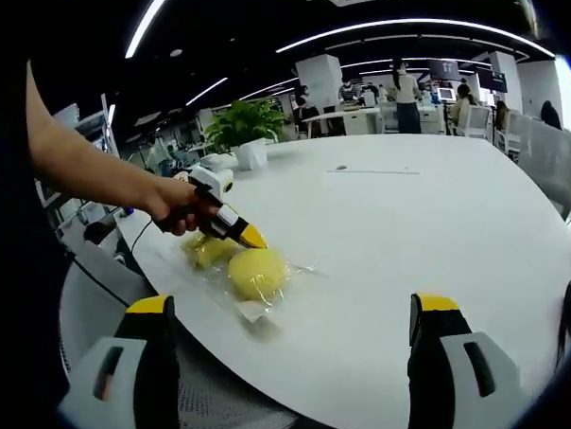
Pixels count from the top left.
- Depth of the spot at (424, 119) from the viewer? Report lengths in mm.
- About 2144 mm
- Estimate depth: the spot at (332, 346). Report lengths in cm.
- About 17.1 cm
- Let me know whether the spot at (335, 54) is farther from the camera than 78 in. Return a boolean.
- True
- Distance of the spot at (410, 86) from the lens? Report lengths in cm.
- About 175.8 cm
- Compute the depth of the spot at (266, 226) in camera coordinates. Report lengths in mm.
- About 421 mm
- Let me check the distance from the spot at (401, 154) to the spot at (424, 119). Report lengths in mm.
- About 2515 mm
